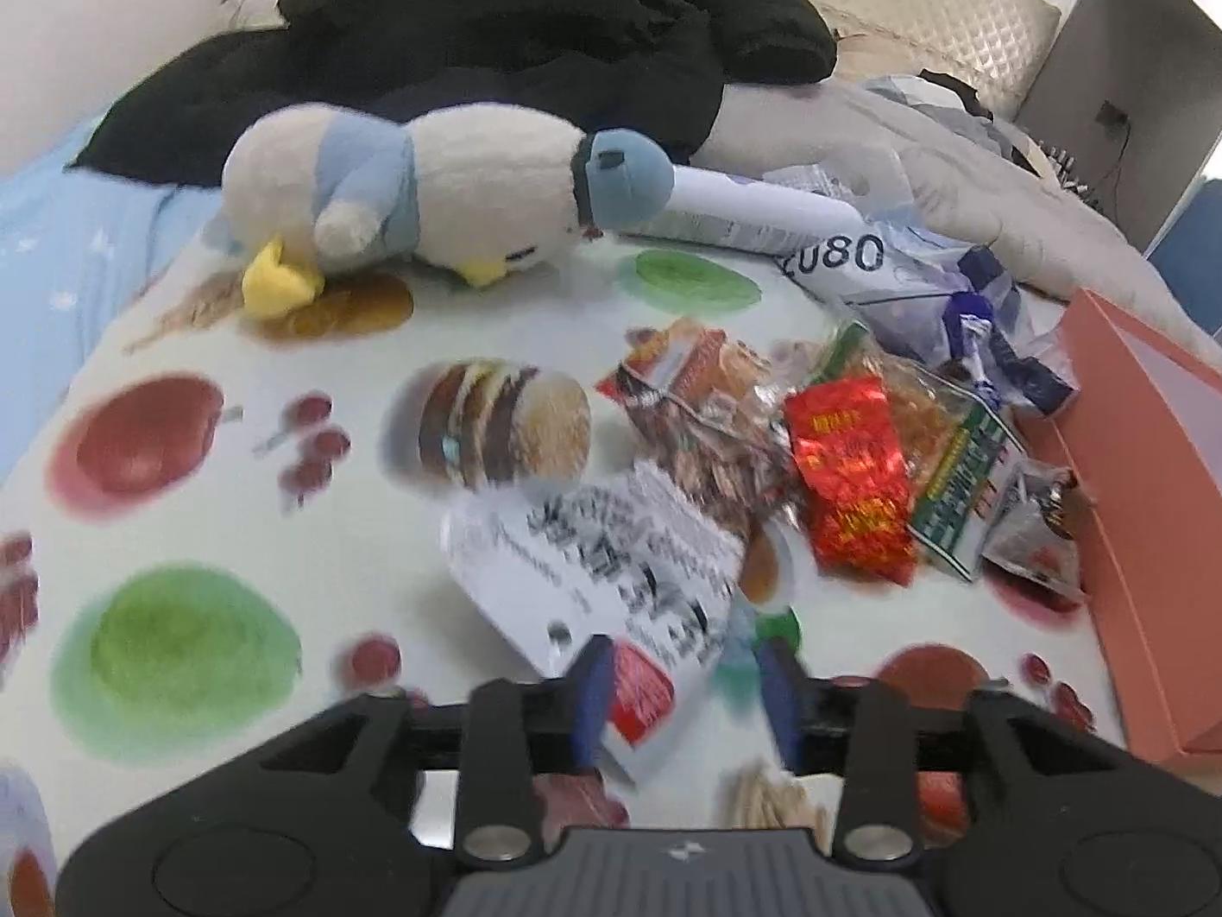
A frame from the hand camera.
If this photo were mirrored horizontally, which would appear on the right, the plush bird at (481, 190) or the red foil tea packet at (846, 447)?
the plush bird
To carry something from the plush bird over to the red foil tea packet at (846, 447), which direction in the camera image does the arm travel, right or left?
right
